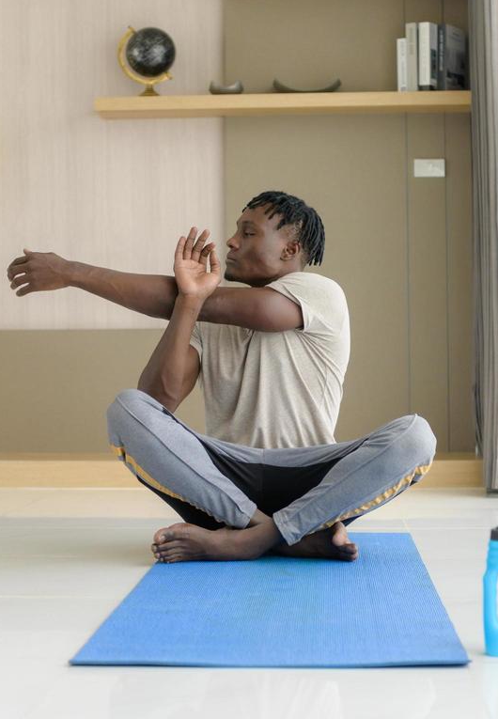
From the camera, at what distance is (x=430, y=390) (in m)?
4.69

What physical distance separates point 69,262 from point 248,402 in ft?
1.83

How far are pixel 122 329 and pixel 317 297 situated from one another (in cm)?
239

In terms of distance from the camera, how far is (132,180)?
481cm

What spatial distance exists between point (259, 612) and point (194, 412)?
2868 millimetres

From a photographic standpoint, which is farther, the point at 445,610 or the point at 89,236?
the point at 89,236

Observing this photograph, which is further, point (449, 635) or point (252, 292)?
point (252, 292)

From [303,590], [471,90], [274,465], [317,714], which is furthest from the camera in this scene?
[471,90]

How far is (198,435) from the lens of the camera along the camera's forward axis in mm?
2438

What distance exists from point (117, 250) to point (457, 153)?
5.30 ft

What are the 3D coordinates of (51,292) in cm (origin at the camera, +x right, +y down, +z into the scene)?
(-92, -31, 480)

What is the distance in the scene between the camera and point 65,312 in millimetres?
4832

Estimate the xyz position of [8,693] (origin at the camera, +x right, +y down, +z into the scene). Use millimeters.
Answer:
(-343, 477, 1491)

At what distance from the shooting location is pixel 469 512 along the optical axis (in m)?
3.42

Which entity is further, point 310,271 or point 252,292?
point 310,271

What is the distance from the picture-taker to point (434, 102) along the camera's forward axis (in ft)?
14.7

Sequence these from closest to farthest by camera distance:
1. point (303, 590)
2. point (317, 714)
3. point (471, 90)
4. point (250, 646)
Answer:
point (317, 714) < point (250, 646) < point (303, 590) < point (471, 90)

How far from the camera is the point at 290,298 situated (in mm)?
2499

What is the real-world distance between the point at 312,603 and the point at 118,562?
2.17 ft

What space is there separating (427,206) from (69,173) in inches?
65.7

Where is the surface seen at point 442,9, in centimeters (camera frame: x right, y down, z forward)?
(88, -159, 467)

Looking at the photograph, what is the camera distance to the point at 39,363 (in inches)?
189

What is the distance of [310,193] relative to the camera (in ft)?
15.5
